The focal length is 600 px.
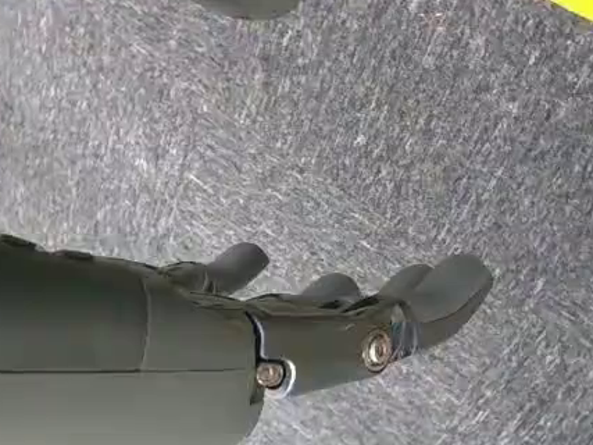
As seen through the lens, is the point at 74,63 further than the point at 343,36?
Yes

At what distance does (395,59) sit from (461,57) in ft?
0.280

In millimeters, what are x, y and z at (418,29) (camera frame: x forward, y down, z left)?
(707, -232, -147)

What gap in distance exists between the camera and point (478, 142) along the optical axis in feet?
2.355

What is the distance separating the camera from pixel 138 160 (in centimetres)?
107.1

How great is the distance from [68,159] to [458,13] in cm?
81.6

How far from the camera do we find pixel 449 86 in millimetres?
712

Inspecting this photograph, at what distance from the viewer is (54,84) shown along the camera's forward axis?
1122mm

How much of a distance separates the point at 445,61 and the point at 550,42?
0.402 feet

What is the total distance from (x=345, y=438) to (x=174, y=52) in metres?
0.702

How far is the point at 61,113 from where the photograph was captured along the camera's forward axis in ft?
3.753

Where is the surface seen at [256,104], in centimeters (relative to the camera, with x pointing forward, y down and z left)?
(88.3, -17.4, 5.8)

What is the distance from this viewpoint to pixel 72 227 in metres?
1.261

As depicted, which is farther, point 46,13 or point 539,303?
point 46,13

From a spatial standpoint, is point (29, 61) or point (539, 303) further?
point (29, 61)

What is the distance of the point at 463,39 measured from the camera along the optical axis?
0.681 metres

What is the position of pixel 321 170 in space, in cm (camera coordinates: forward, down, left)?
(86.2, -7.5, -3.7)

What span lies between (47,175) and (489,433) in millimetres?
955

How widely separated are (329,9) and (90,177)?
624 mm

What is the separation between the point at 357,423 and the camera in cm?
101.6

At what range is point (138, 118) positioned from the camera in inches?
40.59
